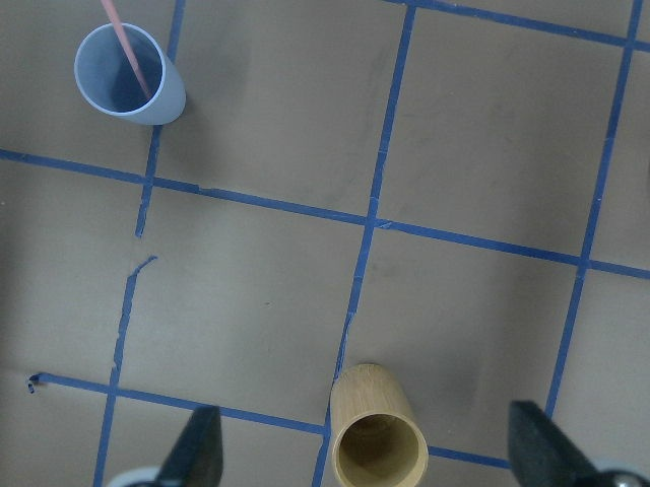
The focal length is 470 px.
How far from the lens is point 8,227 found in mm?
520

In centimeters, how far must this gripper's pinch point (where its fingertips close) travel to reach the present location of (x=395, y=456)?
33.2

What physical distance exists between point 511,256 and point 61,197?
1.627 ft

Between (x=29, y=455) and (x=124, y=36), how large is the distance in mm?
471

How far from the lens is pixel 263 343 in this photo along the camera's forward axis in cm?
52.4

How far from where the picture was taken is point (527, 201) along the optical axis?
51.1cm

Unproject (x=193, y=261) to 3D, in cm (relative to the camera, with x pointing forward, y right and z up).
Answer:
(51.9, -14.7, -1.9)

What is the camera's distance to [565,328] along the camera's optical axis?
52.0 centimetres

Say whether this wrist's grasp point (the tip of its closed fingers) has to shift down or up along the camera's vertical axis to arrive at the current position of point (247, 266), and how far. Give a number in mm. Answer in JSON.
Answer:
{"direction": "up", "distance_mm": 33}

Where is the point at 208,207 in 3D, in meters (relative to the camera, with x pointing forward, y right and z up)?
(0.515, -0.129, 0.039)

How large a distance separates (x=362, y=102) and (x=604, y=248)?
308mm

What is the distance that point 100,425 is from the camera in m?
0.532

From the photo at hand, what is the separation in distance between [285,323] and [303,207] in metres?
0.129

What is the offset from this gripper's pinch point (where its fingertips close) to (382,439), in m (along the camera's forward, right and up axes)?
(0.338, 0.046, -0.150)

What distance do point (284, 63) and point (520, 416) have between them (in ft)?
1.481

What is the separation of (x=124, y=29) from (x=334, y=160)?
23.1 centimetres

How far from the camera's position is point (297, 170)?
51.1 cm

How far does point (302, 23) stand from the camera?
1.644 feet

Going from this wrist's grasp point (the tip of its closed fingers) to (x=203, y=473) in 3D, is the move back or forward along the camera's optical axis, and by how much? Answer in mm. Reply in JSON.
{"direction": "back", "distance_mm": 36}

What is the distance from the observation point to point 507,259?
1.691 feet

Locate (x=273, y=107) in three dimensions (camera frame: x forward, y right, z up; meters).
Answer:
(0.507, -0.057, 0.147)

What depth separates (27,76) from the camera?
20.03 inches
